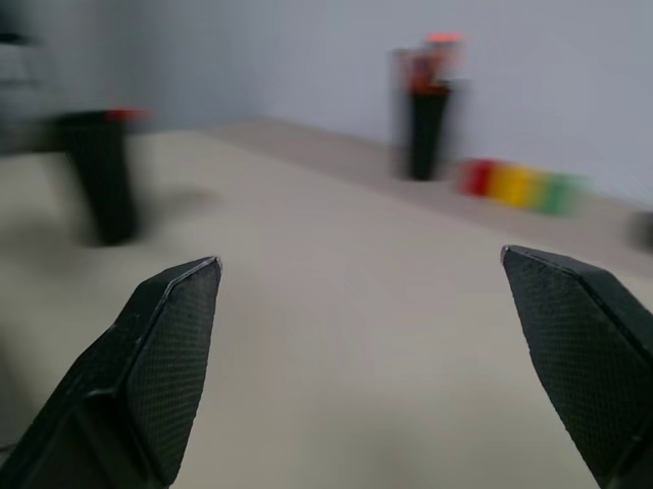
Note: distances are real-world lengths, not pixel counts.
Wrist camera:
est. distance point (x=592, y=319) to point (x=255, y=59) = 87.3 centimeters
point (x=498, y=195) observed depth = 48.2 centimeters
point (x=633, y=450) range from camera = 6.1 centimeters
farther target (point (x=140, y=357), point (x=255, y=59)) = point (x=255, y=59)
point (x=592, y=319) camera depth = 6.8 centimeters
point (x=542, y=305) distance from viewpoint = 8.3 centimeters
depth at point (x=196, y=385) = 8.0 centimeters
spatial distance point (x=633, y=450) to point (x=140, y=357) = 7.6 centimeters
